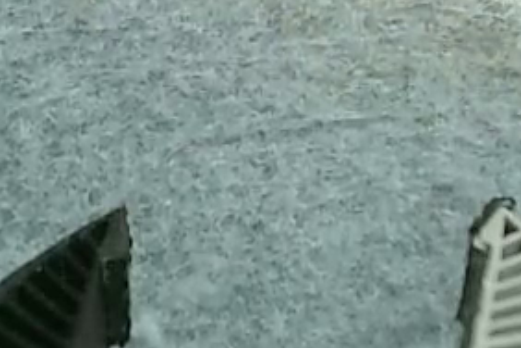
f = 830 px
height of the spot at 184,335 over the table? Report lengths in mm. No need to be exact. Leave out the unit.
0

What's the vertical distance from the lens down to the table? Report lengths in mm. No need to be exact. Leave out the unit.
176

